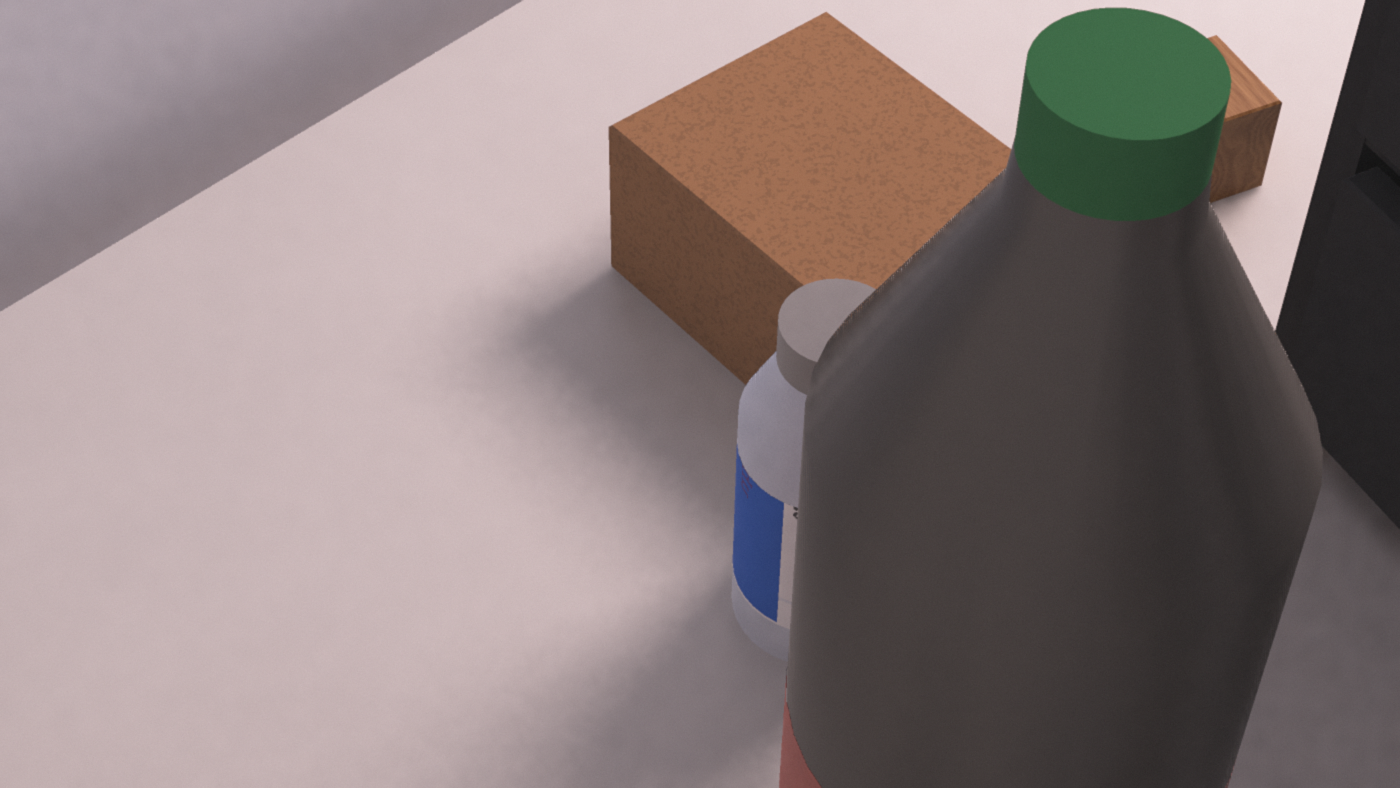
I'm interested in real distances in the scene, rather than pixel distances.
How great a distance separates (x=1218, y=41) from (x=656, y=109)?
0.638ft

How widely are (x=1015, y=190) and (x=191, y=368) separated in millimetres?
422

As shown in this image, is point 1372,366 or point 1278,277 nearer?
point 1372,366

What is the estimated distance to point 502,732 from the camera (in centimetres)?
64.7

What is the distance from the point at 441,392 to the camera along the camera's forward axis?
73.0 centimetres

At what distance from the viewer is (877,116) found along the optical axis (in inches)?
28.60

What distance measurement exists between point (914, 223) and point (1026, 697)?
31.5 cm

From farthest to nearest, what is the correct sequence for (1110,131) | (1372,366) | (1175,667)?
1. (1372,366)
2. (1175,667)
3. (1110,131)

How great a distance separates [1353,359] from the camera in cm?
67.1

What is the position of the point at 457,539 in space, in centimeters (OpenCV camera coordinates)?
(-6.9, 4.2, 69.2)

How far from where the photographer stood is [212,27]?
0.80 m

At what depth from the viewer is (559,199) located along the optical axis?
788mm

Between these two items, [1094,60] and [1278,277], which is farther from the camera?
[1278,277]

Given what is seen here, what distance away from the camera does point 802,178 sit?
70.7cm

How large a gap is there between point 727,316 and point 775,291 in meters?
0.03

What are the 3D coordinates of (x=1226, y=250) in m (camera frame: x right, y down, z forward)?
(0.082, -0.022, 0.377)

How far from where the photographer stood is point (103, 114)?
2.569ft
